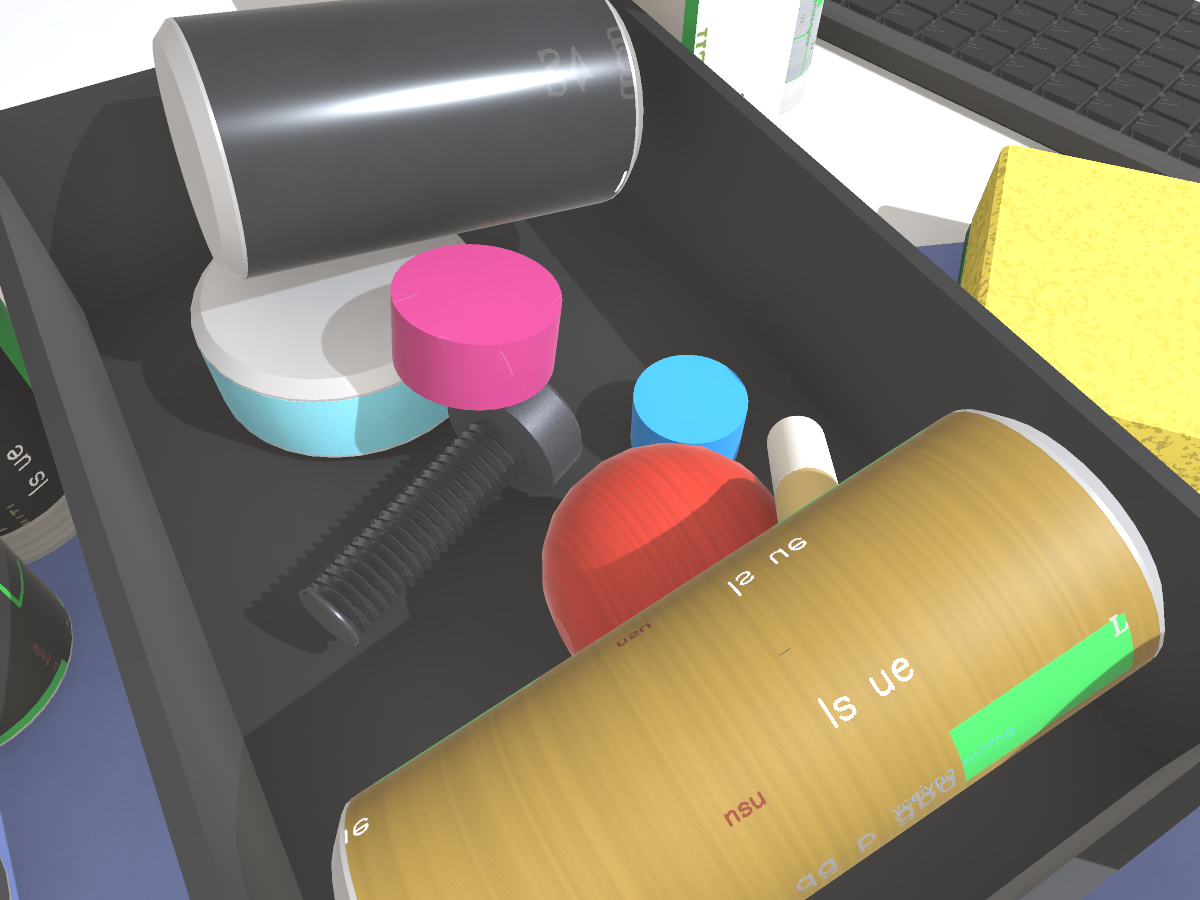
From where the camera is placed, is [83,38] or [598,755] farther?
[83,38]

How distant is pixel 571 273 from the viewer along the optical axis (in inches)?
13.10

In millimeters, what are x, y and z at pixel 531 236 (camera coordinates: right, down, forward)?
(-25, -78, 344)

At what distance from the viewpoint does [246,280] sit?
279 mm

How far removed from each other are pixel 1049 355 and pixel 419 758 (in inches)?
8.02

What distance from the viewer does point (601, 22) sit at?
0.261 metres

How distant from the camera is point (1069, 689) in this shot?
0.145 metres

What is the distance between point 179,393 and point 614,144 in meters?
0.157

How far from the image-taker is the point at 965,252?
338mm

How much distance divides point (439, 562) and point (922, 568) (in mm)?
154

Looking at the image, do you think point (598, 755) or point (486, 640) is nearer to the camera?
point (598, 755)

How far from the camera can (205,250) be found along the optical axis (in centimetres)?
32.6

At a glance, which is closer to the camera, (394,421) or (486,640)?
(486,640)

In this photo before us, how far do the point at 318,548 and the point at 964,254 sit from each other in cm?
24.3

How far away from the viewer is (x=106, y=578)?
0.586 feet

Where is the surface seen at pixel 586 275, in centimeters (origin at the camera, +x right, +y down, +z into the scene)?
(-0.5, -6.2, 33.2)

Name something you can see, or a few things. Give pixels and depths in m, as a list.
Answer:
- bolt (444, 507): 0.244 m
- cylinder (689, 405): 0.272 m

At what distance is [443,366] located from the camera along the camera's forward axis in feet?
0.767
